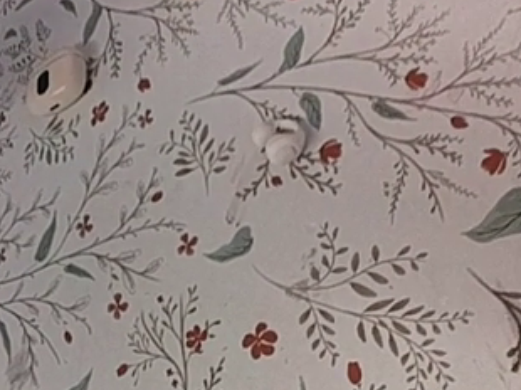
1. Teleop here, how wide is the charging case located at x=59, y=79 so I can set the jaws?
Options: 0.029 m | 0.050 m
0.050 m
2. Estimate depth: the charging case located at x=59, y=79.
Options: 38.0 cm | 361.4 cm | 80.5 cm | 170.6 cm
38.0 cm
